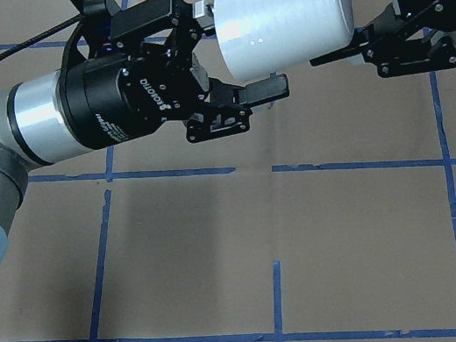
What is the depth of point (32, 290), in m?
0.831
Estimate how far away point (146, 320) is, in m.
0.804
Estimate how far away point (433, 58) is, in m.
0.441
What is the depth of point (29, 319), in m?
0.812
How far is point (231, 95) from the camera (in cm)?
54.5
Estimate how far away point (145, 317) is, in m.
0.804
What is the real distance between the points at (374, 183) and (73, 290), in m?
0.440
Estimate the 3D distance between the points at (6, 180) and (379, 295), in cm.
49.4
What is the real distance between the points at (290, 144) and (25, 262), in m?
0.407
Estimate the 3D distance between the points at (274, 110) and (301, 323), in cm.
31.6
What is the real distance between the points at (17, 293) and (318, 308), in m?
0.405
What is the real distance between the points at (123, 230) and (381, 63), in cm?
52.4
